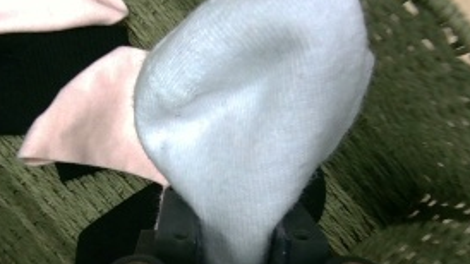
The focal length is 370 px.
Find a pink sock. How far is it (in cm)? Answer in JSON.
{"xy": [81, 132], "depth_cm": 22.9}
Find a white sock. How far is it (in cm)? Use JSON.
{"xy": [253, 83], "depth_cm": 8.1}
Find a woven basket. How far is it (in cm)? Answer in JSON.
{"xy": [443, 167], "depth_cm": 20.5}
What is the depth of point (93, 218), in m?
0.264
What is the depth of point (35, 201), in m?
0.265
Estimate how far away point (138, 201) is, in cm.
25.7
